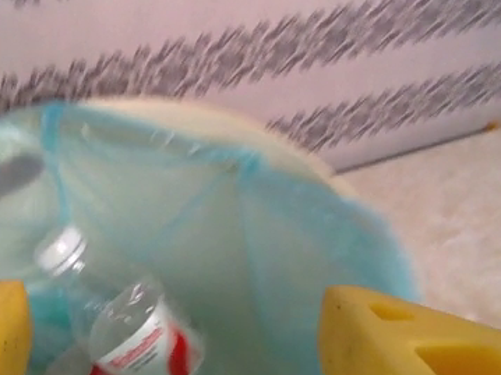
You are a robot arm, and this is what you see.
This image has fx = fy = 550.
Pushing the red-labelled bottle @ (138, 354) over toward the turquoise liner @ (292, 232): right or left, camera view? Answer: right
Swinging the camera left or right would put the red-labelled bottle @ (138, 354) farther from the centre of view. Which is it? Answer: right
